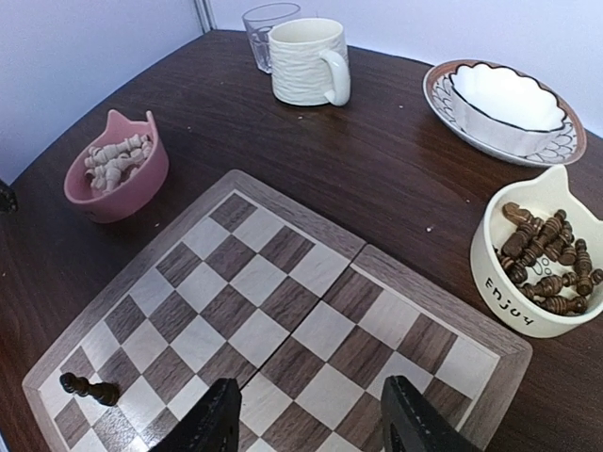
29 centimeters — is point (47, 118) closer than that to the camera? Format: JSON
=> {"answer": false}
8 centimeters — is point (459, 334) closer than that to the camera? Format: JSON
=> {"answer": false}
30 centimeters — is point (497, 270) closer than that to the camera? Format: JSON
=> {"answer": true}
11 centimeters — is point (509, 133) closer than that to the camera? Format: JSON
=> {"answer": false}
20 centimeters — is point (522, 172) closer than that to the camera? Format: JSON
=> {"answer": false}
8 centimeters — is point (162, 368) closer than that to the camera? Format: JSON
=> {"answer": false}
